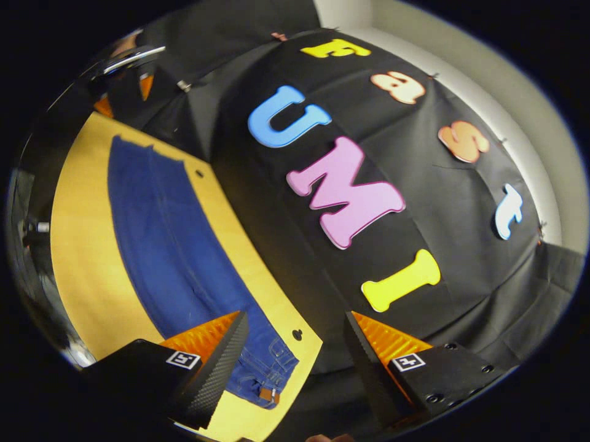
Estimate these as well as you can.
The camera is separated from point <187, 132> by 699 mm.
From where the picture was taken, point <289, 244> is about 727 mm away.
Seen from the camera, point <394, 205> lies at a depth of 593 mm.
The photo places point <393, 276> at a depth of 595 mm.
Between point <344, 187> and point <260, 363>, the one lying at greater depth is point <344, 187>.
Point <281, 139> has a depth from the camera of 708 mm.
